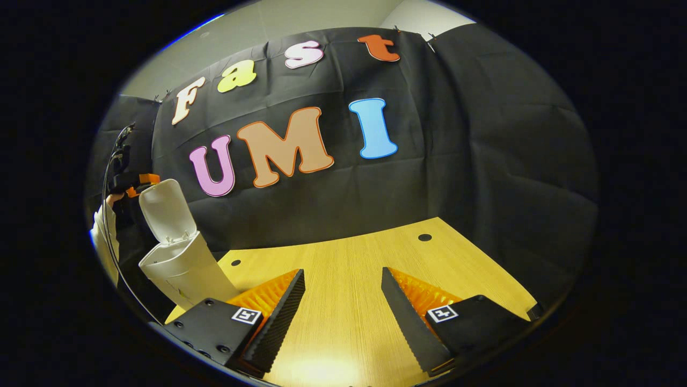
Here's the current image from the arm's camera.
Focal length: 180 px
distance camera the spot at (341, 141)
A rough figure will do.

67 cm

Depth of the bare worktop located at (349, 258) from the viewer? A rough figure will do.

65 cm

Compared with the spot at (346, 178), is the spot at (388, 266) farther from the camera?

no

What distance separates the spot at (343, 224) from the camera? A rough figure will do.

80 cm

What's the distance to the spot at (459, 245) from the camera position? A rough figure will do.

54 cm

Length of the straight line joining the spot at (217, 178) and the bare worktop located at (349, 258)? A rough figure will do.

73 cm

